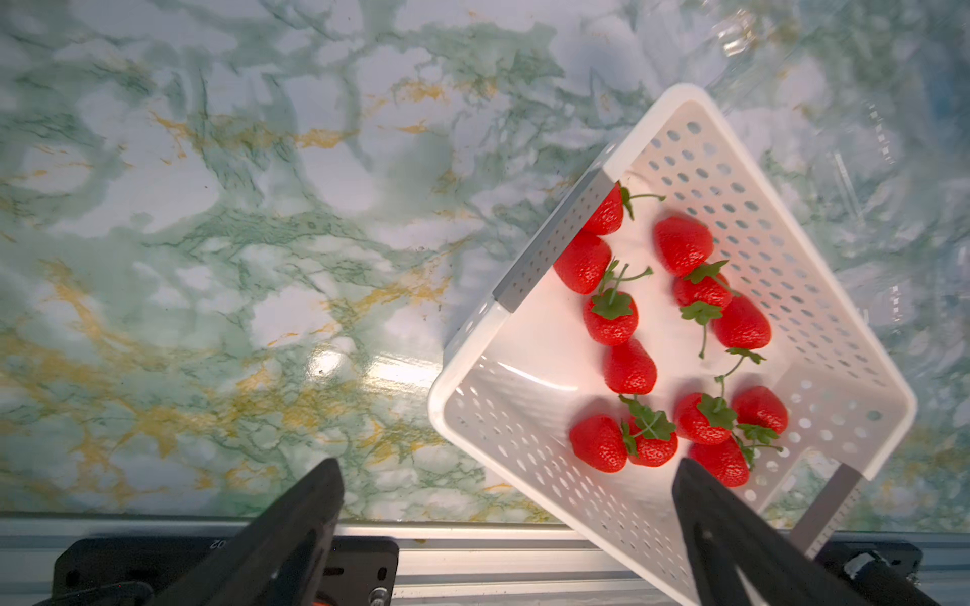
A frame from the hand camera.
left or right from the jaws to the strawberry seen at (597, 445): Right
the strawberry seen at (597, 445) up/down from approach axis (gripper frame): Down by 13.4 cm
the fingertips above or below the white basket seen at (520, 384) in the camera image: Below
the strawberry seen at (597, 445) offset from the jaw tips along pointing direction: 12.0 cm
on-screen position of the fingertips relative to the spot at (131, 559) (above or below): Above
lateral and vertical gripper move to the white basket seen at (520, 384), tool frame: Right by 1.6 cm, then down by 9.6 cm
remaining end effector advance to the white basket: 14.2 cm
